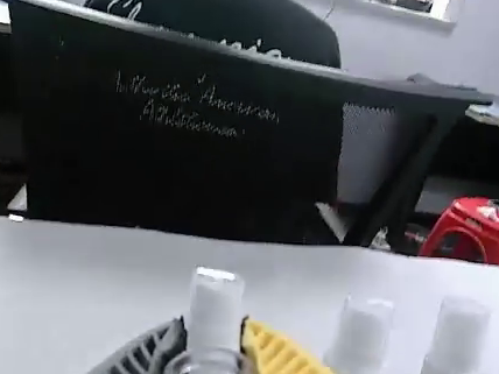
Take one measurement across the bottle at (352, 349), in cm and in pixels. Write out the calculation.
True span ≈ 1.9 cm
Endpoints: (331, 346), (385, 355)
Apparent span = √((385 − 331)² + (355 − 346)²) = 55 px
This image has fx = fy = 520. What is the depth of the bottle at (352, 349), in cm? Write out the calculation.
Depth = focal length × true span ÷ apparent span = 520 × 1.9 ÷ 55 = 18.0 cm
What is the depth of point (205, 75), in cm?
47.5
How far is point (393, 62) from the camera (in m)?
2.201
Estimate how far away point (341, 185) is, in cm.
58.6
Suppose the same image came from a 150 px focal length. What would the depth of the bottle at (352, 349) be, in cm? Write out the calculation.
Depth = focal length × true span ÷ apparent span = 150 × 1.9 ÷ 55 = 5.2 cm
